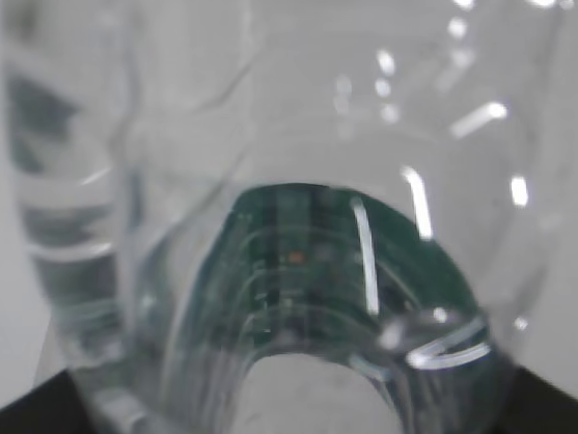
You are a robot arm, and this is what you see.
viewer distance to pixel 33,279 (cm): 40
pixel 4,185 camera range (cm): 35
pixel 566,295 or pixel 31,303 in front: pixel 566,295
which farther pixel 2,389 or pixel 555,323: pixel 2,389
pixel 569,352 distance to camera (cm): 30
